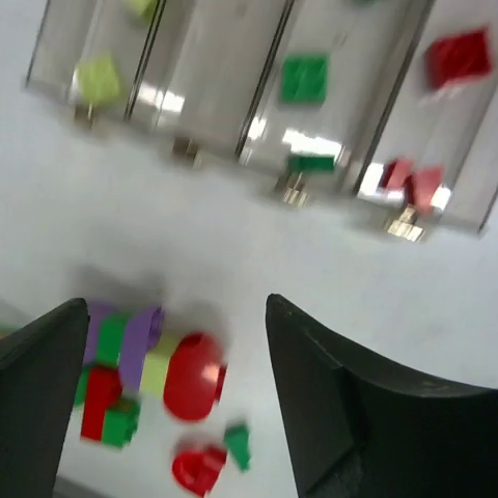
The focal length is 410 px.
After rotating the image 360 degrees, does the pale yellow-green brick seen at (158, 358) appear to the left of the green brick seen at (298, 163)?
Yes.
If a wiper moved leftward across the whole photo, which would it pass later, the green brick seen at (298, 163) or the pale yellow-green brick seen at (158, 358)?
The pale yellow-green brick.
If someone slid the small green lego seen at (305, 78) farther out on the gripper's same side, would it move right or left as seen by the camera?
Right.
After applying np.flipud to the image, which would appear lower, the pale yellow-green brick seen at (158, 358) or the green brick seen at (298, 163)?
The green brick.
